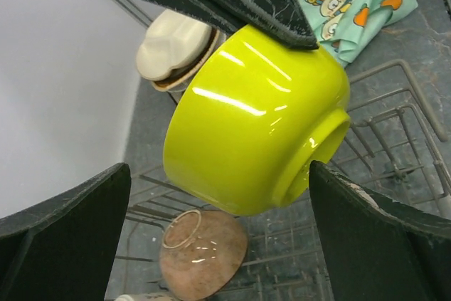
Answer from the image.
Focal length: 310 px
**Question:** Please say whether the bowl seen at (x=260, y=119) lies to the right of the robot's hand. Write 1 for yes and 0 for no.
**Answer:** 1

